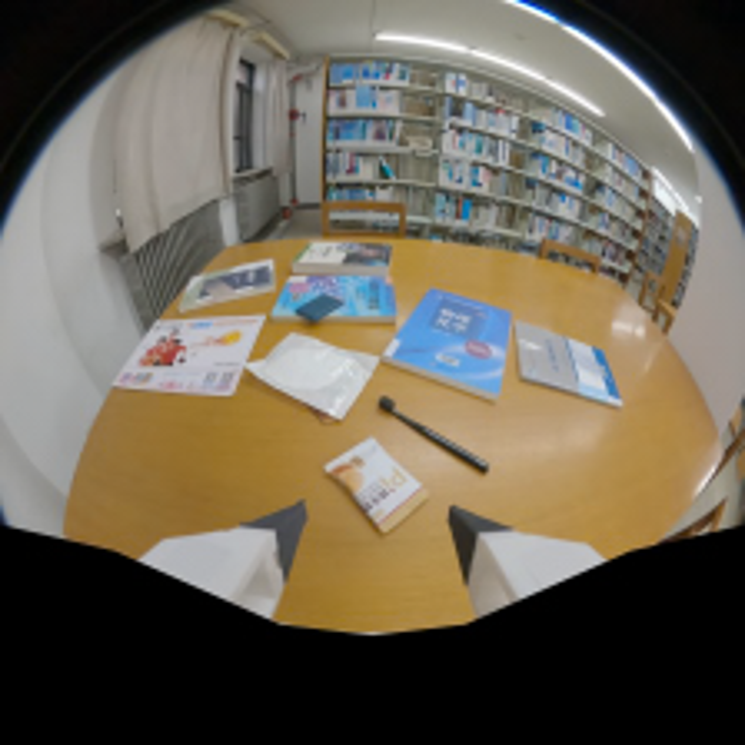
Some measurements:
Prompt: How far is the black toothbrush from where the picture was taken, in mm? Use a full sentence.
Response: In camera coordinates, the black toothbrush has a depth of 351 millimetres.

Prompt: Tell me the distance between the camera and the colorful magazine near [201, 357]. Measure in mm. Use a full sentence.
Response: The colorful magazine near [201, 357] is at a depth of 486 millimetres.

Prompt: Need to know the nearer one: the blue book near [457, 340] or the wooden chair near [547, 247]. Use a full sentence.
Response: Out of the blue book near [457, 340] and the wooden chair near [547, 247], closest to the camera is the blue book.

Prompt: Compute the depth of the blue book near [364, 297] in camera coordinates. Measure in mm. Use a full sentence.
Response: The distance from the camera to the blue book near [364, 297] is 619 millimetres.

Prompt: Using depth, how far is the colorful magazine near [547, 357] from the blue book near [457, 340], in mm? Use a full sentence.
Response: In the real scene, the colorful magazine near [547, 357] and the blue book near [457, 340] are separated by 198 millimetres, point to point.

